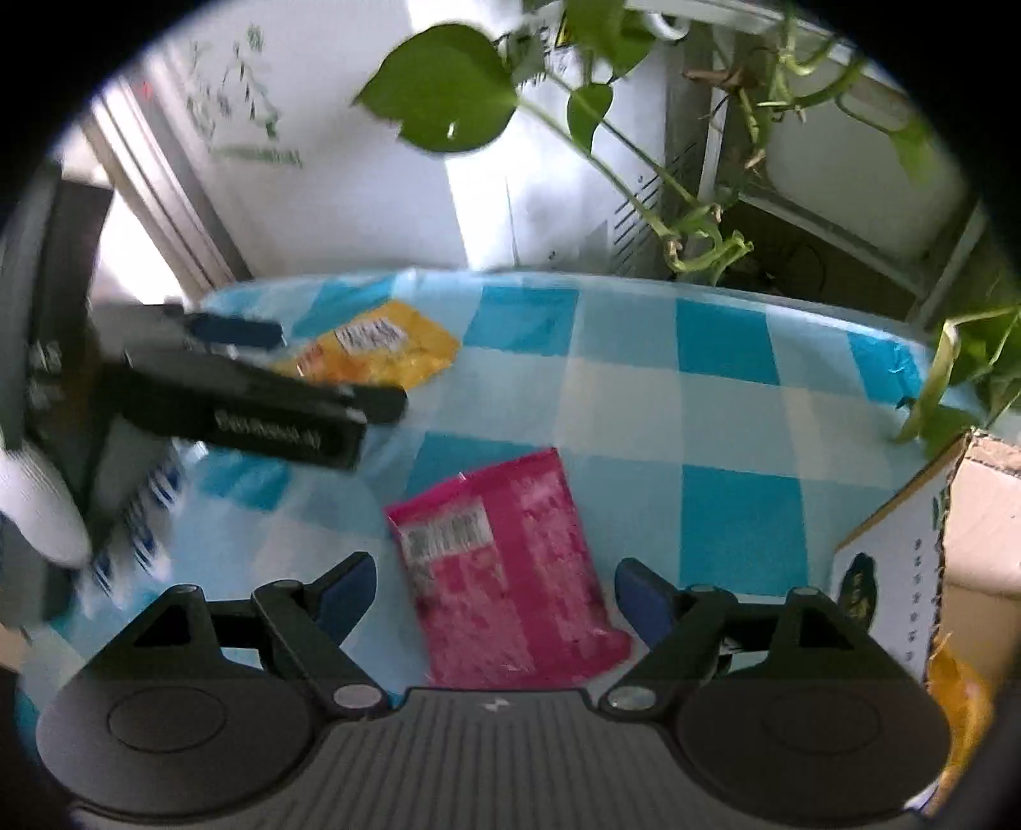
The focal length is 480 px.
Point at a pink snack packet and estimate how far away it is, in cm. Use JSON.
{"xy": [505, 562], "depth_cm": 15.7}
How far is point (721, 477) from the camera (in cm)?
18.1
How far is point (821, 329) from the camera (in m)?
0.227
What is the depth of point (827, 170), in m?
0.298
